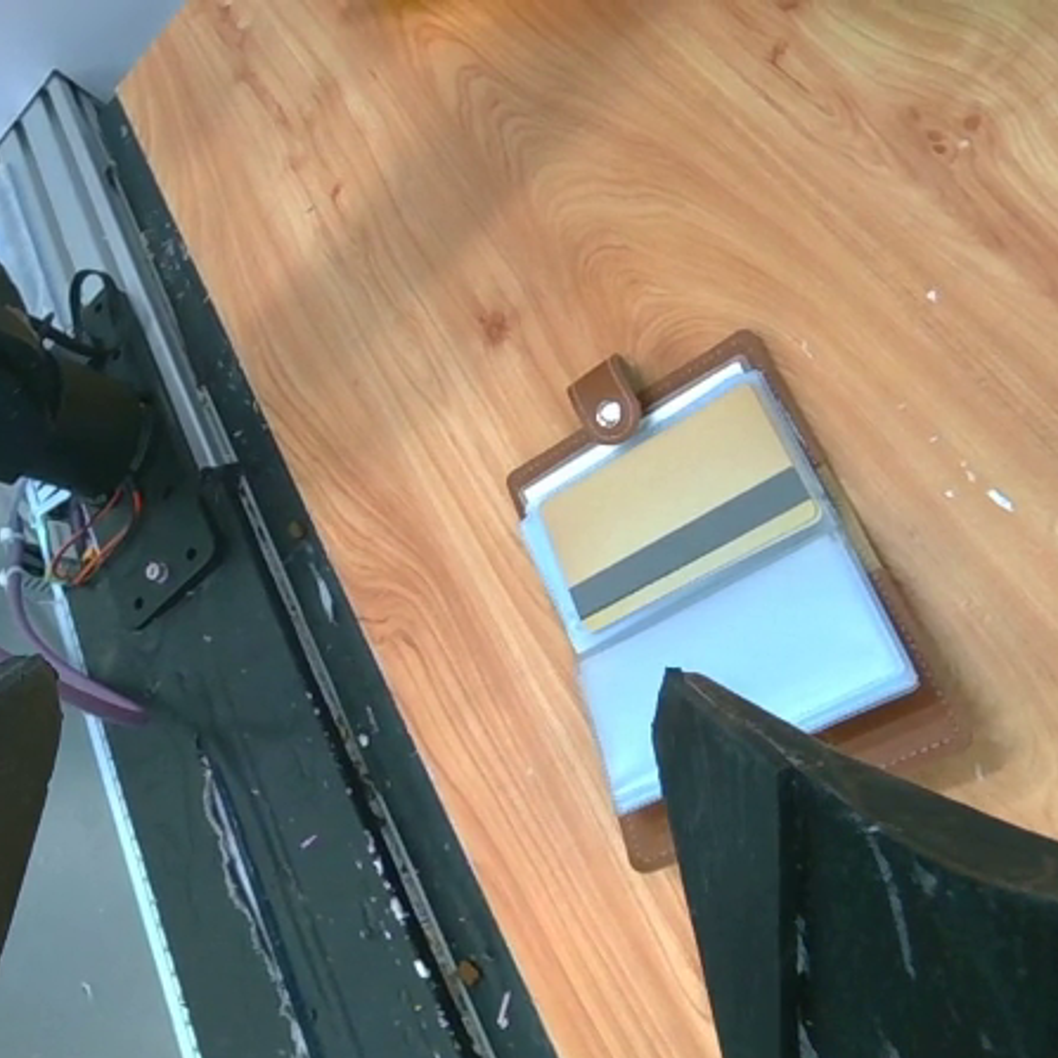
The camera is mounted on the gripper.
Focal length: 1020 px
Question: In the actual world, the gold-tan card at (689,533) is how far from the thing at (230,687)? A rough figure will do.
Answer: Approximately 22 cm.

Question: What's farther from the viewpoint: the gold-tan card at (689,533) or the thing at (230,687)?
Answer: The thing at (230,687).

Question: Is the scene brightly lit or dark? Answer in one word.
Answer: Bright

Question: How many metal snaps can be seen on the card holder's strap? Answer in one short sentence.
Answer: There is one metal snap visible on the strap.

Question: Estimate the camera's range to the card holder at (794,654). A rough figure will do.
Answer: Approximately 29 cm.

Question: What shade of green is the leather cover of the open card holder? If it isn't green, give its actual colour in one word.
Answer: Brown

